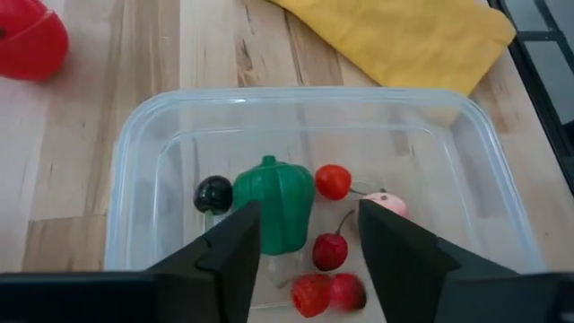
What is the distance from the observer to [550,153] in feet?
0.828

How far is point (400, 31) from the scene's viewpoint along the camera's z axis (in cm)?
26.0

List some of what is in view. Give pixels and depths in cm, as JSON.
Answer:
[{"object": "cherry", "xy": [331, 251], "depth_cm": 17.9}, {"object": "strawberry", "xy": [311, 294], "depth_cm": 16.6}, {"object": "dark berry", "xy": [213, 192], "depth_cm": 17.7}, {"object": "green pepper", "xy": [273, 205], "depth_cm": 15.7}]

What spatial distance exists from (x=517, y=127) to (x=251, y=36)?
24.8 centimetres

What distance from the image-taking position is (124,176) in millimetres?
109

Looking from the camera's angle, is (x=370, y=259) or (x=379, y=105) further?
(x=379, y=105)

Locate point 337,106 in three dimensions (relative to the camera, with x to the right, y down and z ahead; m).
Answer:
(0.023, -0.027, 0.137)

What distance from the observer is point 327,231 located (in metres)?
0.200

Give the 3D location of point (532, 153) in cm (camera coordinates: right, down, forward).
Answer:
(21.2, -0.9, 25.0)

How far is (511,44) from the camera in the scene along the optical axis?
0.963 feet

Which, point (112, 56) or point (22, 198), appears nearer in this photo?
point (22, 198)

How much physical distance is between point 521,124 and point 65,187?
36.4cm

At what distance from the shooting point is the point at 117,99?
210 mm

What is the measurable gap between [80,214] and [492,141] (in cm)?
23.8

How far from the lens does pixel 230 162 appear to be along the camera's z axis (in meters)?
0.206

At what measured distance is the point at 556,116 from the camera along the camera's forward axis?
10.54 inches

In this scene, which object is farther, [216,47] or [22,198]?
[216,47]

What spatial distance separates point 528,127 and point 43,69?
38.6cm
